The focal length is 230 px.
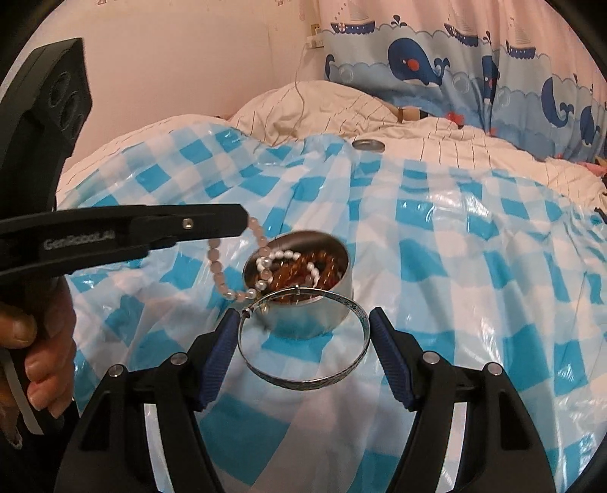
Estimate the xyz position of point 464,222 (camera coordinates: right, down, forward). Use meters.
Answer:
(0.236, -0.048, 0.284)

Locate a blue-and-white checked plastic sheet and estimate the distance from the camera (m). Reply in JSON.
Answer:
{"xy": [456, 266], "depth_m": 0.218}

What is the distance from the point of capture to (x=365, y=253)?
26.2 cm

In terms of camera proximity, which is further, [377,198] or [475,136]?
[475,136]

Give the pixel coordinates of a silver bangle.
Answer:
(304,382)

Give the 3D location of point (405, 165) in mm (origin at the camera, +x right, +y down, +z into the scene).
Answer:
(244, -215, 499)

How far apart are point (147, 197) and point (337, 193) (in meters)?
0.326

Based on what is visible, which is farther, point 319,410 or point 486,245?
point 486,245

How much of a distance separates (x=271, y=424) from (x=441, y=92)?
114.5 centimetres

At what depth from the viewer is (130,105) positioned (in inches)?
19.35

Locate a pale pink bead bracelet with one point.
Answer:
[217,273]

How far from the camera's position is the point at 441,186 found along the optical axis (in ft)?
1.207

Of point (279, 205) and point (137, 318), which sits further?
point (279, 205)

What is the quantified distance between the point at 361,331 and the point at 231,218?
139mm

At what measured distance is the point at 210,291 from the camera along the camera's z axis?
25.1cm

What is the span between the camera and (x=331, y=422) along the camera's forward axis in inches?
5.07

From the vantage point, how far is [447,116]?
732mm

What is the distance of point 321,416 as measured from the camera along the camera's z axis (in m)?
0.134

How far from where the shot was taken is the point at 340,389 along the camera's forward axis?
15.0cm

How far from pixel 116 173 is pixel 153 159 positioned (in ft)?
0.266

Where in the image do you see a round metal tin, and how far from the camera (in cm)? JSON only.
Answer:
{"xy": [343, 252], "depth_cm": 21.6}
